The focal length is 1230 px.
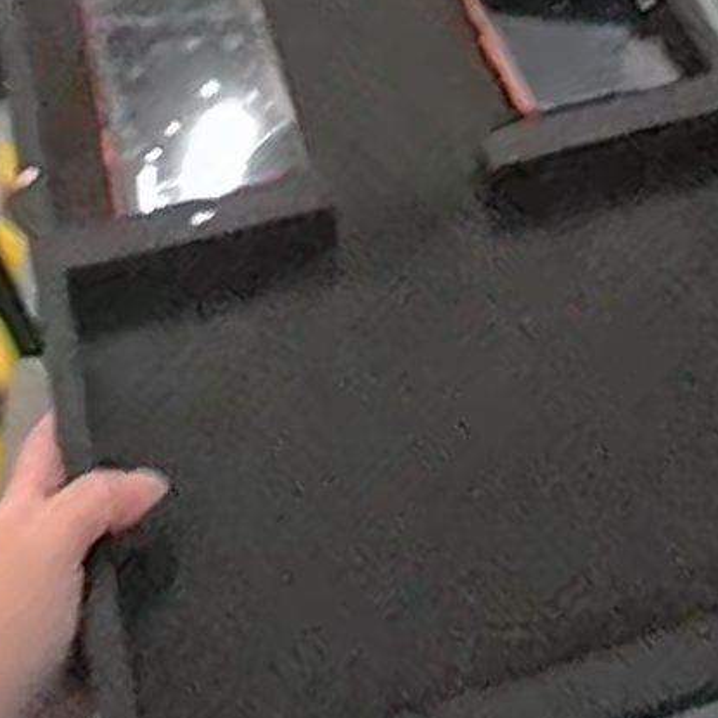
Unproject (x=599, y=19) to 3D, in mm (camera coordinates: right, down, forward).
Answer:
(110, -154, 545)

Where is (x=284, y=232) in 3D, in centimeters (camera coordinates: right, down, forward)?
(-2.9, -5.0, 47.9)

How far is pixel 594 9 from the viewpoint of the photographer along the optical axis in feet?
1.798

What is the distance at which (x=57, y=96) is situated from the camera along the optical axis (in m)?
0.509

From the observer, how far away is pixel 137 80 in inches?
20.61

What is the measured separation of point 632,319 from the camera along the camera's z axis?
0.475m

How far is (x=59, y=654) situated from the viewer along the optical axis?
0.388 m

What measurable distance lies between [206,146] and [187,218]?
4.1cm

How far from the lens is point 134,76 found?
1.719 ft

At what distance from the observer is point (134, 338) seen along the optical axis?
47.0cm

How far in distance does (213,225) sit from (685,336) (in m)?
0.186

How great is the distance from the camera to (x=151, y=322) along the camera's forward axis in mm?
472

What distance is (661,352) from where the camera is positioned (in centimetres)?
46.7

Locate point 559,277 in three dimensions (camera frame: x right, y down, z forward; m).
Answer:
(0.079, -0.032, 0.483)

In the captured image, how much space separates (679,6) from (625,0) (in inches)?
0.95
